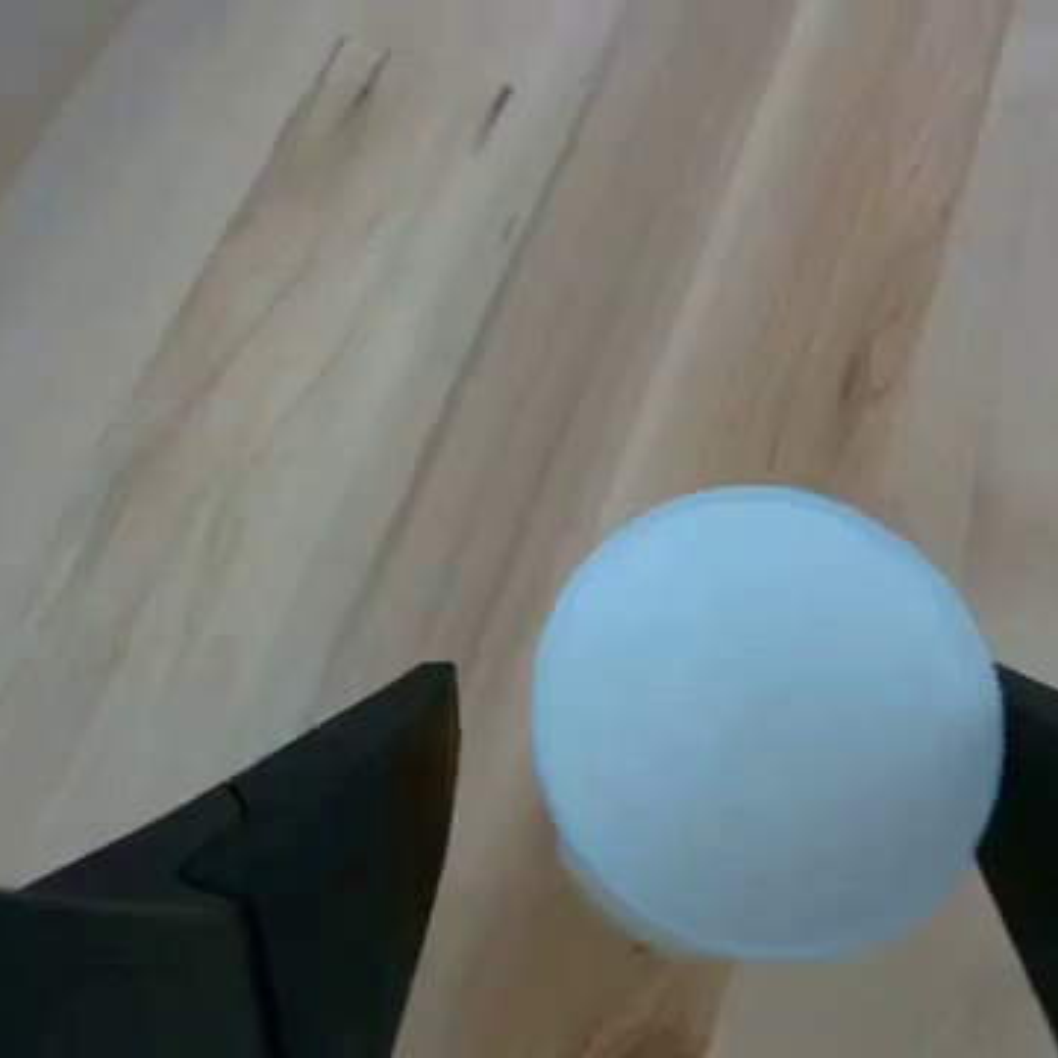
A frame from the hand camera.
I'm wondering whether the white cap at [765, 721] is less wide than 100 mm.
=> Yes
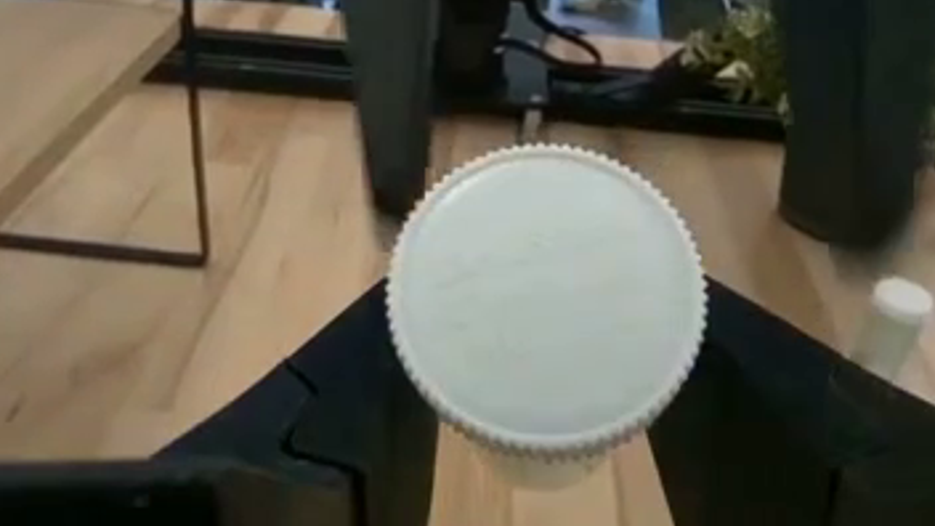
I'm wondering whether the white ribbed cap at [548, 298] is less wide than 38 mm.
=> Yes
